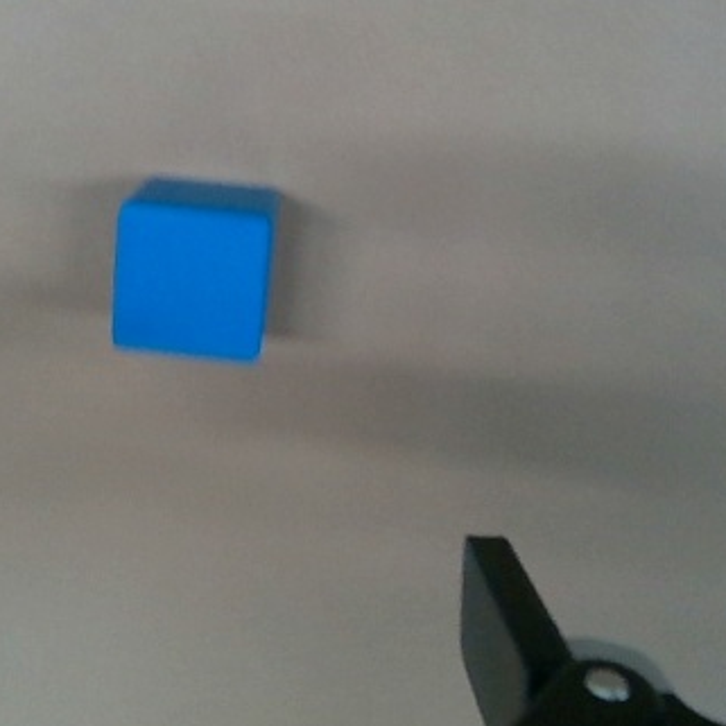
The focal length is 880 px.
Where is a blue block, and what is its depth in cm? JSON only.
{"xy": [193, 240], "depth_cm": 27.4}
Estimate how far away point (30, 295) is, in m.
0.333
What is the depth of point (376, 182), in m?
0.316
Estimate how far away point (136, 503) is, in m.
0.353
